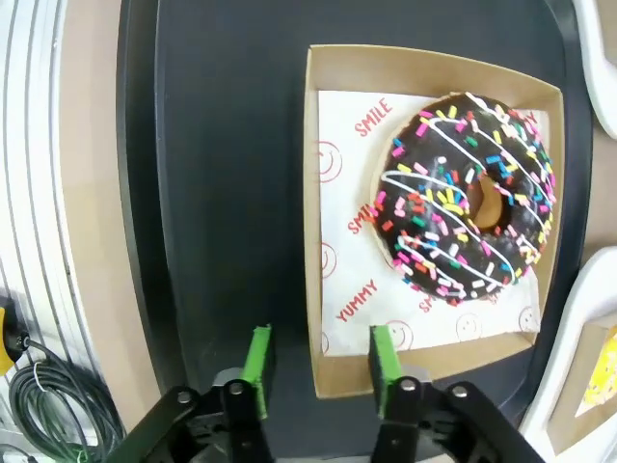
farther from viewpoint the tray at (227, 174) vs the donut at (468, 208) ... the tray
3D distance between the donut at (468, 208) and the tray at (227, 174) ... 10.2 cm
the surface at (538, 217) to the surface at (114, 398) dist ... 24.2 cm
the surface at (472, 303) depth estimate ... 15.5 cm
less depth (the surface at (487, 434) vs the surface at (114, 398)) ... the surface at (487, 434)
the surface at (538, 217) observed depth ... 13.3 cm
the surface at (529, 329) depth (from camera) ... 15.1 cm
